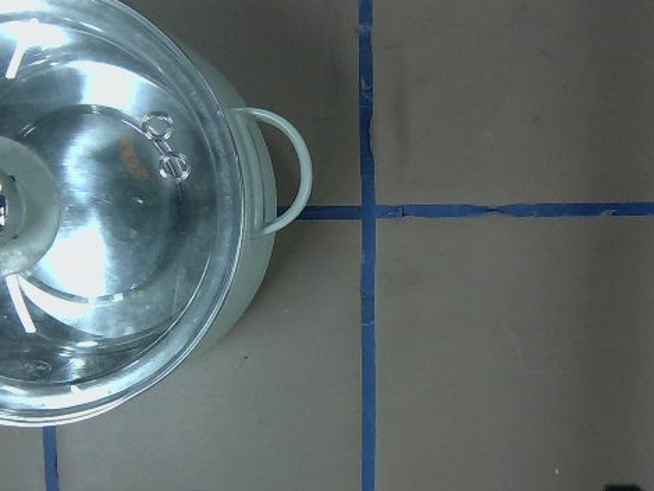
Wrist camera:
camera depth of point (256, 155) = 0.369 m
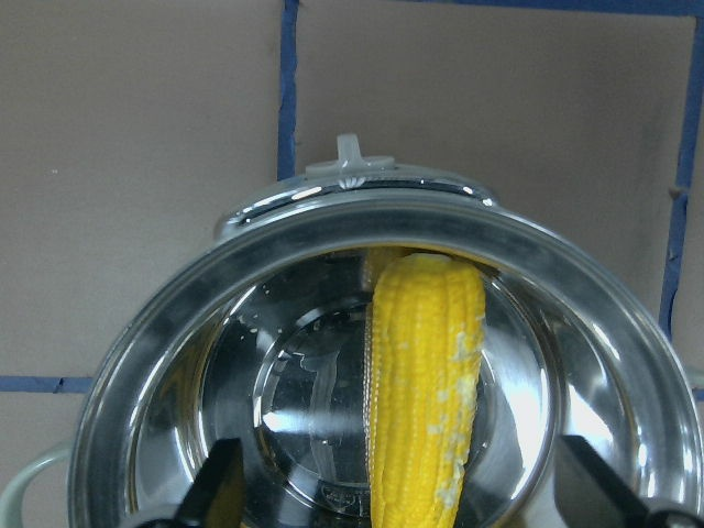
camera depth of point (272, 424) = 0.281 m
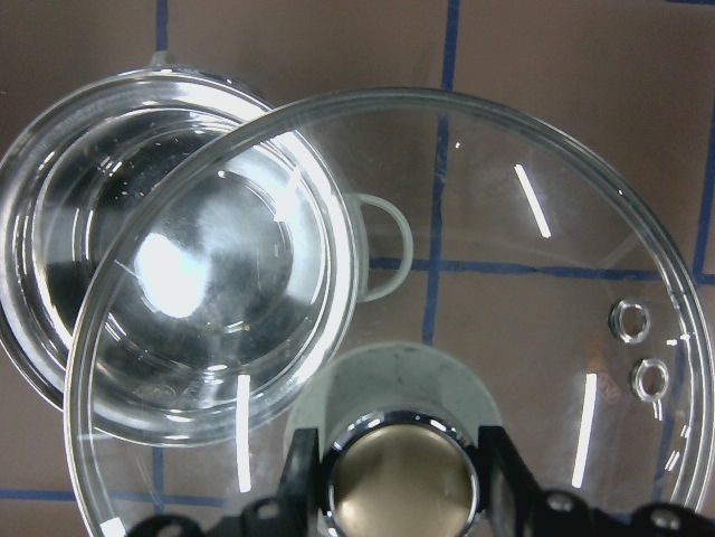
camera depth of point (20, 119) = 0.441 m
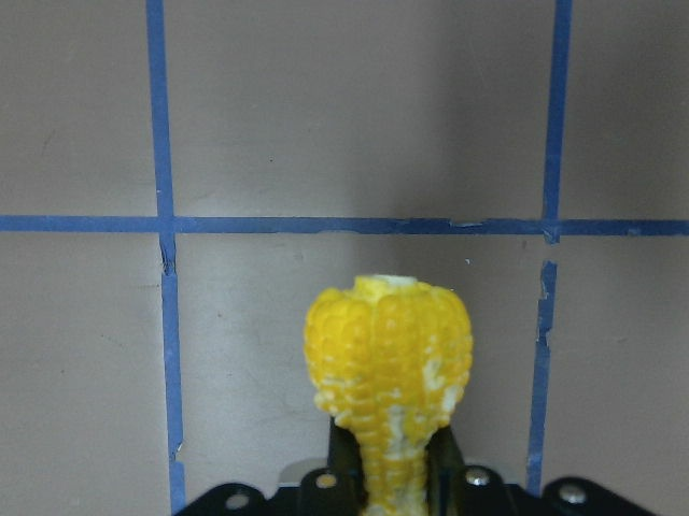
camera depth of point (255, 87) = 0.296 m
